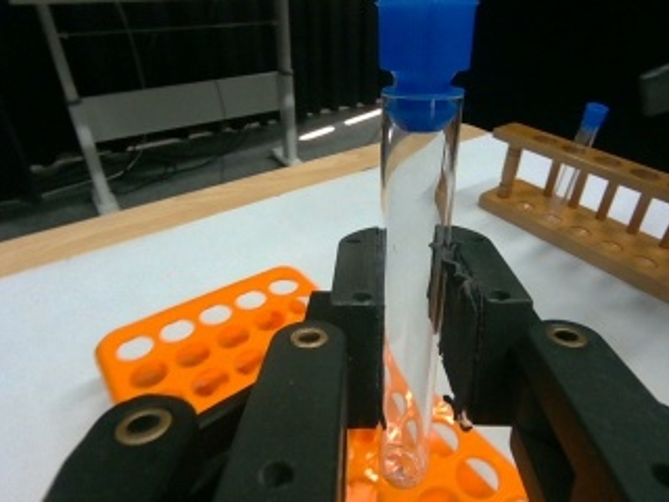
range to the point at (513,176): 18in.
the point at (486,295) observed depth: 3in.
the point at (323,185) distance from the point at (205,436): 18in.
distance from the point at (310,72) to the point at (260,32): 14in.
